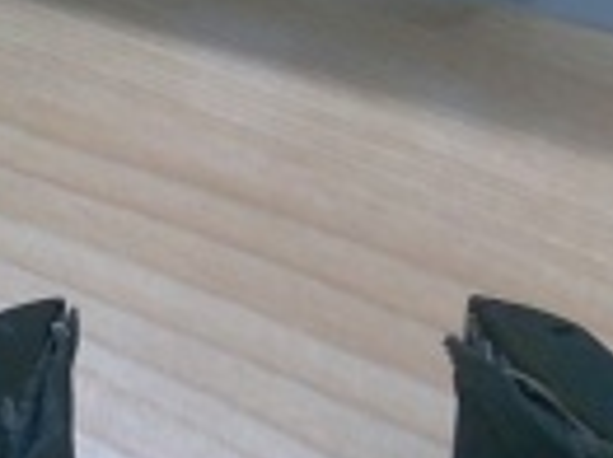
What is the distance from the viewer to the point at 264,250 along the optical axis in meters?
0.181

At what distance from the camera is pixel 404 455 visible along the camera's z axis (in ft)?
0.498

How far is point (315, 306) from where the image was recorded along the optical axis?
17.2 cm

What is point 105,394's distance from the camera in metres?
0.162

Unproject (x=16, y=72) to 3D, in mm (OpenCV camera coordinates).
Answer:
(-64, -34, 220)

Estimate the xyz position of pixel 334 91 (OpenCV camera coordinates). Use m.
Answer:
(0.005, -0.027, 0.209)

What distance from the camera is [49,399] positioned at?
0.085 meters

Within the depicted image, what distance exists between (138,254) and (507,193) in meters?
0.066

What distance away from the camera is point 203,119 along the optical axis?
0.206 m

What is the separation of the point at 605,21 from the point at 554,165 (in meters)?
0.041

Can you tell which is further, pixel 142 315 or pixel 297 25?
pixel 297 25

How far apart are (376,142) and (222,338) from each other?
5.3 centimetres

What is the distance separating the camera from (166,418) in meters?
0.158

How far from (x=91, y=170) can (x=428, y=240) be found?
6.7 centimetres

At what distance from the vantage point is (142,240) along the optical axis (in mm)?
185

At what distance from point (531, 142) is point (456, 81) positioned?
2.2cm

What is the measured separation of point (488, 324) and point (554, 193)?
0.095 meters

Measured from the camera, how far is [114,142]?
203mm

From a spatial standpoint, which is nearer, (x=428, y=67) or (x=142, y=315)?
(x=142, y=315)

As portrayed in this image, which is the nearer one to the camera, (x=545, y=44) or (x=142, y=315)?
(x=142, y=315)

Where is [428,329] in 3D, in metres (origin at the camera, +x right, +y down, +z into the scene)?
(0.019, 0.017, 0.168)
